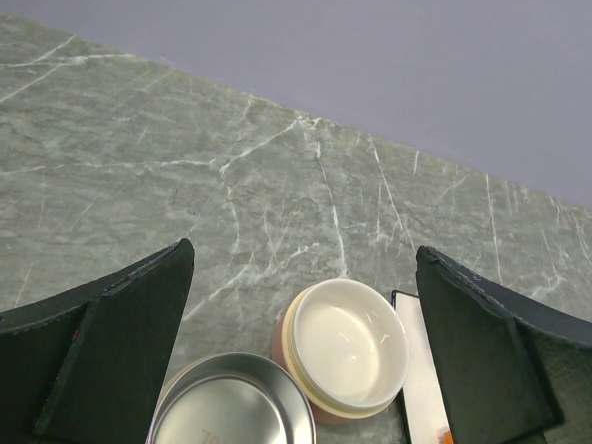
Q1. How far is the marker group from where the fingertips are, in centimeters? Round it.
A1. marker group not visible

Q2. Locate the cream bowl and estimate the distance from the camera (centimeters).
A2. 345,348, 36 cm

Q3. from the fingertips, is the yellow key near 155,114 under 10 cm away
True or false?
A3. not in the image

